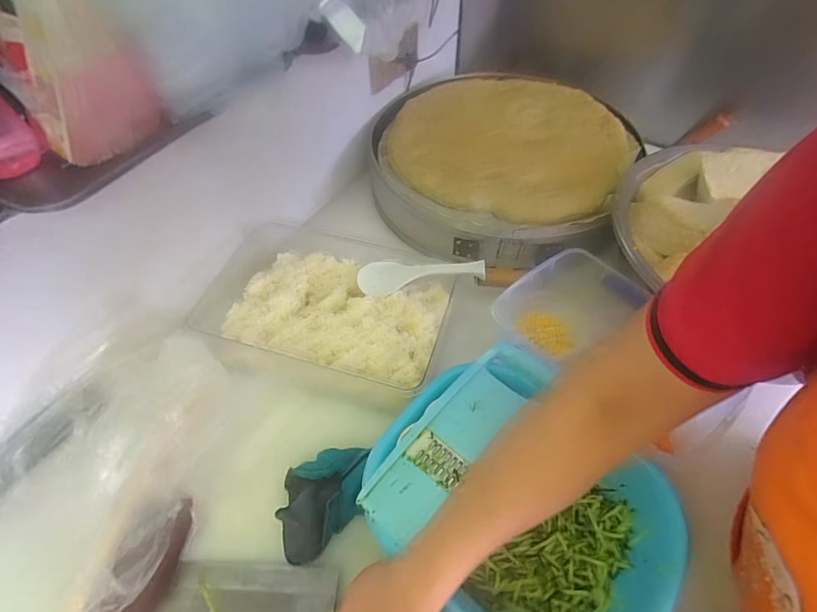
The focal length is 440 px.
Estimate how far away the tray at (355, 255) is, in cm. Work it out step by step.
Edge pixels: (207, 287), (437, 348)
Real span ~ 37.0 cm
Apparent span = sqrt((437 - 207)**2 + (348 - 287)**2) = 238 px
Depth = focal length * real span / apparent span = 440 * 37.0 / 238 = 68.4 cm
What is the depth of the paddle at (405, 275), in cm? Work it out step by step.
Edge pixels: (356, 281), (485, 265)
Real span ~ 19.7 cm
Apparent span = sqrt((485 - 356)**2 + (281 - 265)**2) = 130 px
Depth = focal length * real span / apparent span = 440 * 19.7 / 130 = 66.7 cm
